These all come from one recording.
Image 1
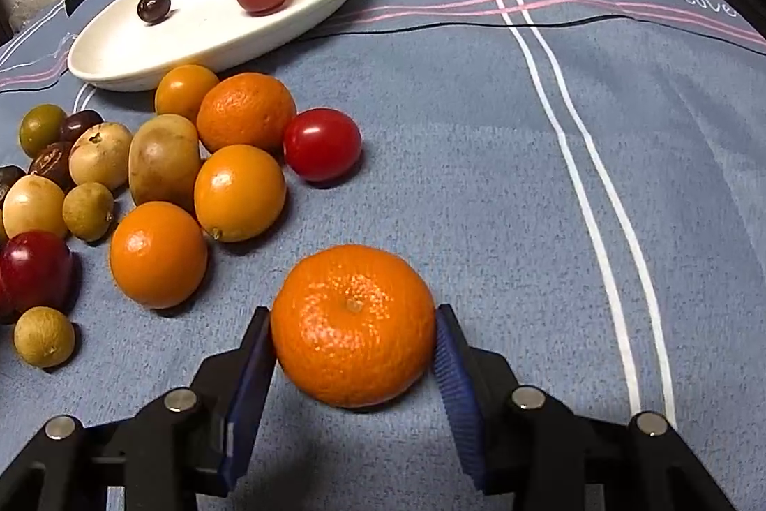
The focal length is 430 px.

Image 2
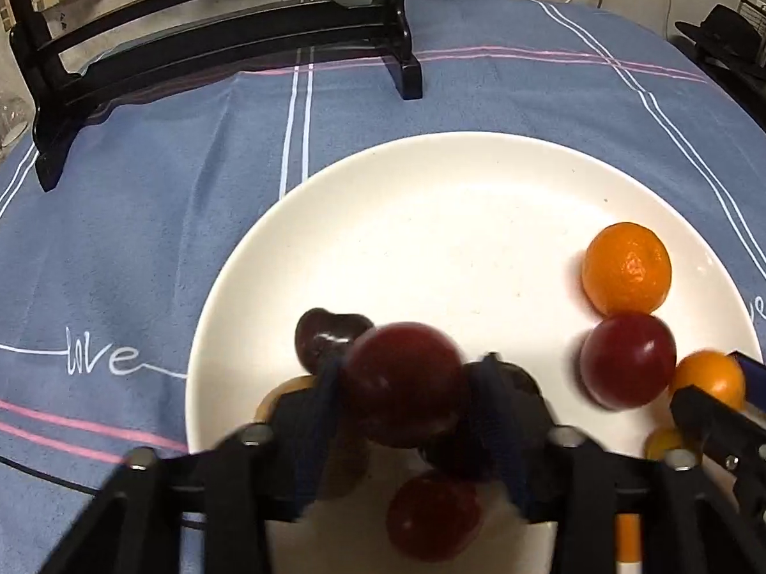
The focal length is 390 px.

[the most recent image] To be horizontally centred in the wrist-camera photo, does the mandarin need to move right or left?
Left

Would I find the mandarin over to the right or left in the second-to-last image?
Left

